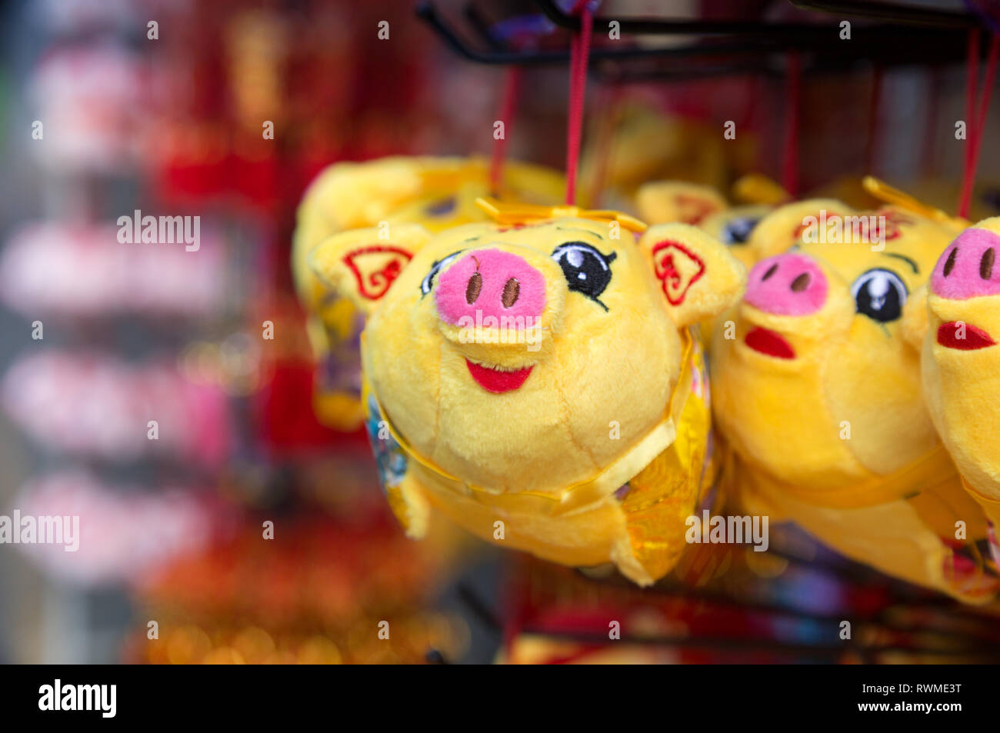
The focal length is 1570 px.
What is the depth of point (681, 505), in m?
0.38
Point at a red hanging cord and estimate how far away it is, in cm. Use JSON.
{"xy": [576, 99], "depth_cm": 38.5}
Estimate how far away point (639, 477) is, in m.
0.37
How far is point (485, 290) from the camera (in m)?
0.34
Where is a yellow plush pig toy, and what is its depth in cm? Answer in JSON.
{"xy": [542, 378], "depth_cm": 34.6}
